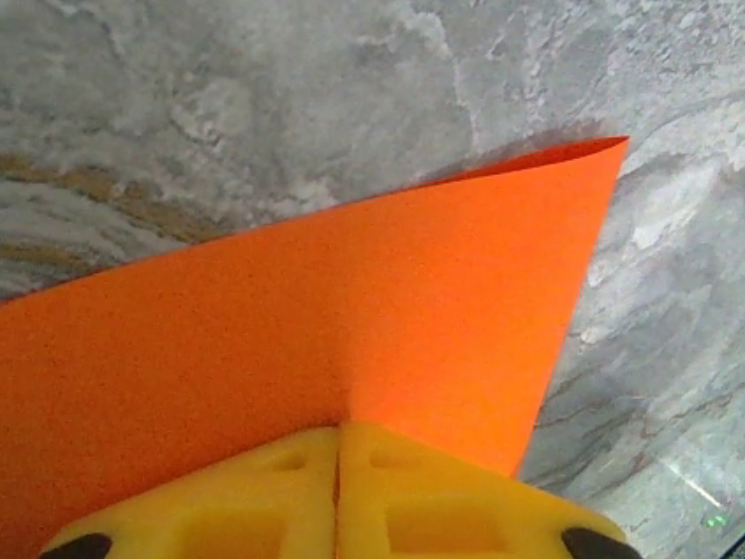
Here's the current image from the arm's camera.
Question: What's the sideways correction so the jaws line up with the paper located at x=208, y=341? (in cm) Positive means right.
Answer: -1.2

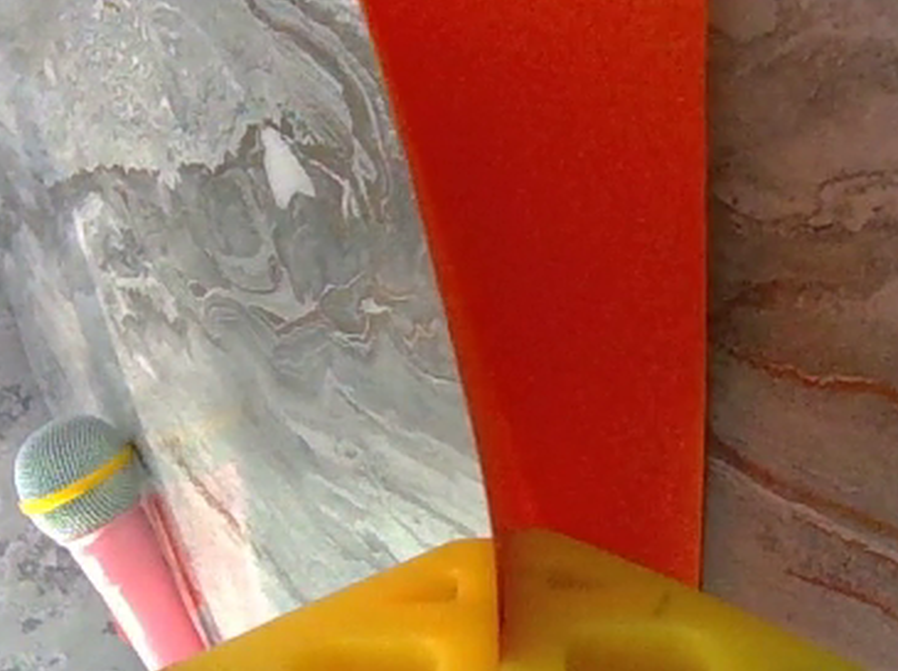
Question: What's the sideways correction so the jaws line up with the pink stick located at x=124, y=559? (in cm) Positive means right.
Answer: -16.8

